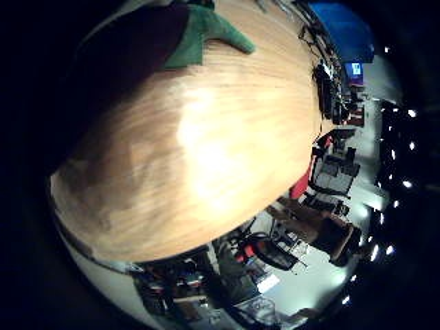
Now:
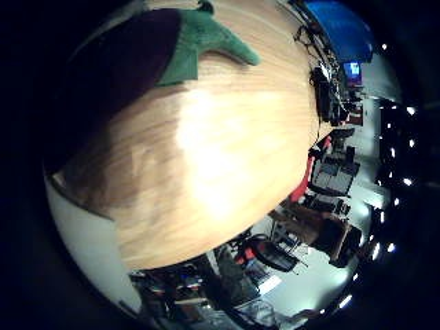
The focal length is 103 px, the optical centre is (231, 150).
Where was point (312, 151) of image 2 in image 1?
[314, 150]
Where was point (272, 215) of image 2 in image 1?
[273, 213]
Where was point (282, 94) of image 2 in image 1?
[285, 86]
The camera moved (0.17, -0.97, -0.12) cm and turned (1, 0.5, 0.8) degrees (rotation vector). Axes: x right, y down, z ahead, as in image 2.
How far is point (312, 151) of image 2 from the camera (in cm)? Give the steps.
Same point in image 1: (314, 150)
Lens distortion: too large to triangulate
Depth ≈ 91.6 cm
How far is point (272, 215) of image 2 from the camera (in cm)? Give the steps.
Same point in image 1: (273, 213)
Lens distortion: too large to triangulate
Depth ≈ 113.3 cm
